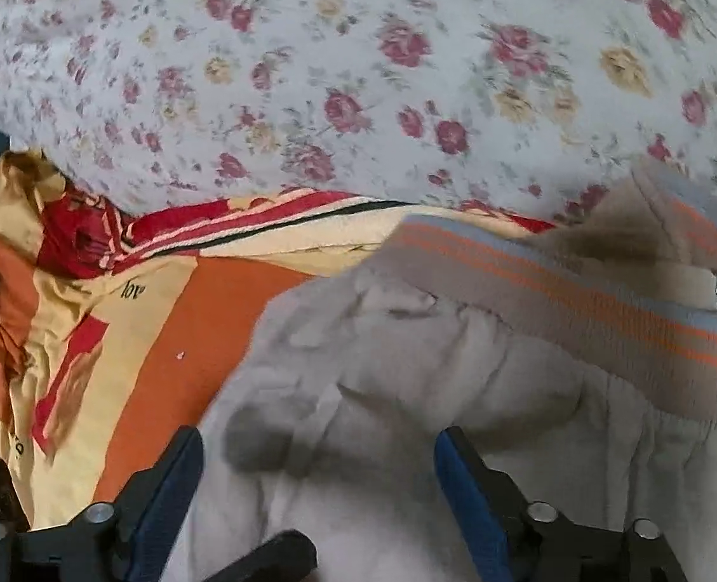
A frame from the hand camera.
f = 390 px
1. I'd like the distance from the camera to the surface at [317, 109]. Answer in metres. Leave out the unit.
0.229
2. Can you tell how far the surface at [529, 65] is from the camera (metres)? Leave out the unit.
0.163
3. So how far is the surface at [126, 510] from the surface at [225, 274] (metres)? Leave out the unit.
0.238
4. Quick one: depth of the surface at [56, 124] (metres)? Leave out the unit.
0.344
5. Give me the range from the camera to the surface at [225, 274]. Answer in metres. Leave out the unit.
0.290
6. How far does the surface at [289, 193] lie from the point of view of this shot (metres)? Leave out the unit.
0.279
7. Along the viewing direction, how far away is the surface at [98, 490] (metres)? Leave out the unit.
0.216
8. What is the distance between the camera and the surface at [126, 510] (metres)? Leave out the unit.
0.066
